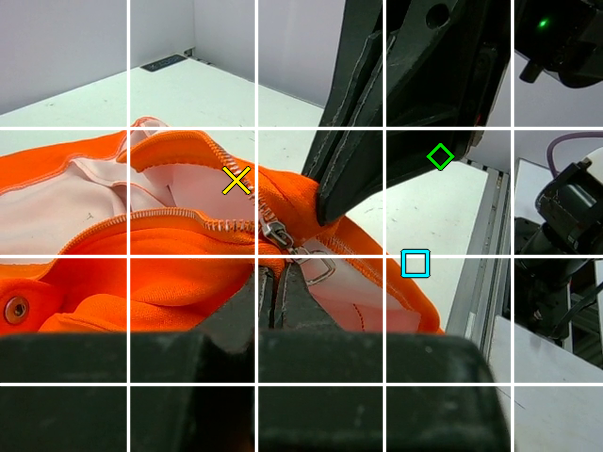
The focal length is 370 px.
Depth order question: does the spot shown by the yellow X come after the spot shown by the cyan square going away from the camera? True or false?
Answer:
false
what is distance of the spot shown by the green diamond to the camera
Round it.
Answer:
It's about 17 cm away.
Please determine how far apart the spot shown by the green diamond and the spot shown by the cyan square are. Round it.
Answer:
Looks like 32 cm.
